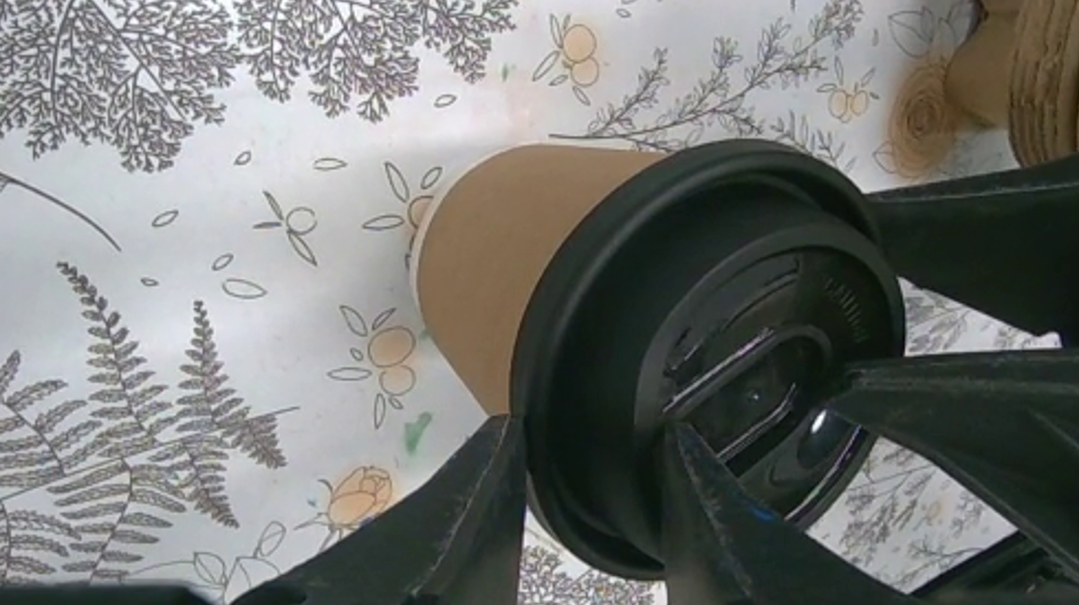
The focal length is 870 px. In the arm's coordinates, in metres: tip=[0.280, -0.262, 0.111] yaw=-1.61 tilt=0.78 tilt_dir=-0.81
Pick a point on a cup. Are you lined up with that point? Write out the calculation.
Cup: at (489, 265)
Going straight down, the gripper lands at: (589, 440)
Error right in the image: about 0.004 m
Error up in the image: about 0.021 m
Image right, in the arm's axes = (cos(yaw), sin(yaw)) = (cos(-1.61), sin(-1.61)) = (-0.039, -0.999)
Image up, in the arm's axes = (-sin(yaw), cos(yaw)) = (0.999, -0.039)
Move = error right * image right + error up * image up = 0.004 * (-0.039, -0.999) + 0.021 * (0.999, -0.039) = (0.021, -0.005) m
Target = tip + move = (0.280, -0.262) + (0.021, -0.005) = (0.301, -0.267) m
Length of the move = sqrt(0.021^2 + (-0.005)^2) = 0.022 m
Lined up (within 0.02 m)? 0.022 >= 0.02, so no
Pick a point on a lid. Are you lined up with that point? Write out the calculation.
Lid: at (679, 328)
Going straight down, the gripper lands at: (589, 440)
Error right in the image: about 0.009 m
Error up in the image: about 0.021 m
Image right, in the arm's axes = (cos(yaw), sin(yaw)) = (cos(-1.61), sin(-1.61)) = (-0.039, -0.999)
Image up, in the arm's axes = (-sin(yaw), cos(yaw)) = (0.999, -0.039)
Move = error right * image right + error up * image up = 0.009 * (-0.039, -0.999) + 0.021 * (0.999, -0.039) = (0.021, -0.010) m
Target = tip + move = (0.280, -0.262) + (0.021, -0.010) = (0.301, -0.272) m
Length of the move = sqrt(0.021^2 + (-0.010)^2) = 0.023 m
Lined up (within 0.02 m)? 0.023 >= 0.02, so no
